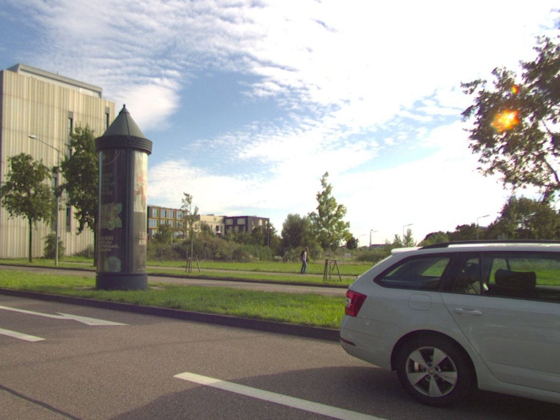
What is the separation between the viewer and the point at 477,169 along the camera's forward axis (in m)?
23.4

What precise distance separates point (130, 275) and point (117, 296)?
90.5 inches

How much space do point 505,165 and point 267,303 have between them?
16.2 metres

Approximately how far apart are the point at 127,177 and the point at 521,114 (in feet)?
52.4

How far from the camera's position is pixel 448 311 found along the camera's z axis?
4600mm

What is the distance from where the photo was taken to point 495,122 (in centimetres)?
2203

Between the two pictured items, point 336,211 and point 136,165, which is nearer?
point 136,165

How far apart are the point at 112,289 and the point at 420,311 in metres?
10.4

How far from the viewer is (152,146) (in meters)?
14.5

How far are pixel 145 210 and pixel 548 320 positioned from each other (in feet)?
38.6

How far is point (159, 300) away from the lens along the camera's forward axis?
34.5 ft

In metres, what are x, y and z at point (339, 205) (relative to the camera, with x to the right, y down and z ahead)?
(2.77, -0.20, 25.01)

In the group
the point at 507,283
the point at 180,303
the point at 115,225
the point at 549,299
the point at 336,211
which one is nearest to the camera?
the point at 549,299

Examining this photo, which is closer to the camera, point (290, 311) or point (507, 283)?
point (507, 283)

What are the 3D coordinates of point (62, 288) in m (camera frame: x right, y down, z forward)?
(-6.50, 2.27, 13.84)

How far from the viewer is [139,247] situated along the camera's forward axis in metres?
13.8

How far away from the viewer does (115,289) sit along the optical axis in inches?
520

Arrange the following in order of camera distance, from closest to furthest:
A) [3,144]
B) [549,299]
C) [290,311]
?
[549,299]
[290,311]
[3,144]

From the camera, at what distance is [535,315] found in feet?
14.0

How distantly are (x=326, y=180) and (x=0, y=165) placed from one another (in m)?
49.8

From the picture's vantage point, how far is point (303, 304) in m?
10.4

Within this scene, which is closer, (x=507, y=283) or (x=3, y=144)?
(x=507, y=283)

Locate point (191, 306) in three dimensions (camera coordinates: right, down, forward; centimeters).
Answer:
(-178, 189, 971)
